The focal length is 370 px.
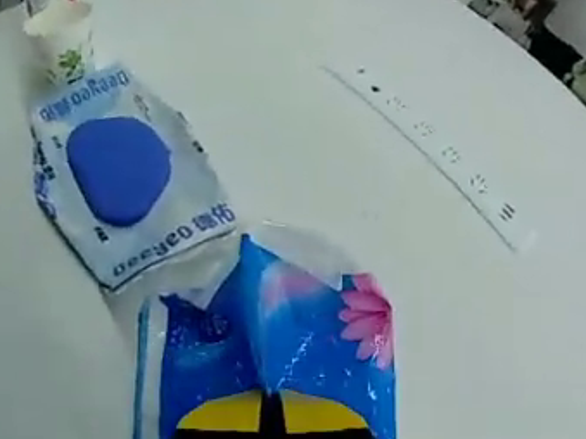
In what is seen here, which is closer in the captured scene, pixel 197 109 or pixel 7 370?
pixel 7 370

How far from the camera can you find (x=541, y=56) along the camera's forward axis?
1.889m

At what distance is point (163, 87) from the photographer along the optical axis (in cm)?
33.2

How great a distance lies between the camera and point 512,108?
1.556 feet

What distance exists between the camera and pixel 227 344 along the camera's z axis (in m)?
0.122

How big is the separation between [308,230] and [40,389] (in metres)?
0.218

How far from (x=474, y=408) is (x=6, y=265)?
357 millimetres

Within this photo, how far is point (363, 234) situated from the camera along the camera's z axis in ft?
0.922

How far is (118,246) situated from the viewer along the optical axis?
0.740ft

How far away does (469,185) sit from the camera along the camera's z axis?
342mm

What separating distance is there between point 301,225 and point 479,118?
1.033 feet

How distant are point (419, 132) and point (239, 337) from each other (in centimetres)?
32.4

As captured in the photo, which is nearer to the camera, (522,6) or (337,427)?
(337,427)

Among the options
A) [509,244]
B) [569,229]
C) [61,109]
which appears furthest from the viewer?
[569,229]

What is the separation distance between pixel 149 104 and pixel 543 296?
407 mm

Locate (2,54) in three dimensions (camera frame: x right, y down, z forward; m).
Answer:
(-0.377, -0.226, 0.333)

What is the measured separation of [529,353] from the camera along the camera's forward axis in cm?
25.1

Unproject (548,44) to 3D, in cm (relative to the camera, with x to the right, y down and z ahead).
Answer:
(172.3, -118.7, 179.6)

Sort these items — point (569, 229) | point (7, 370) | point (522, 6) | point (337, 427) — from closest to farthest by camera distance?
point (337, 427), point (7, 370), point (569, 229), point (522, 6)

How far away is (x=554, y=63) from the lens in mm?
1842

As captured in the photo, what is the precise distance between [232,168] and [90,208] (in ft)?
0.381

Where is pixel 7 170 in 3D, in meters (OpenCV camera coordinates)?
(-0.246, -0.047, 0.245)

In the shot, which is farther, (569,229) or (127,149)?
(569,229)
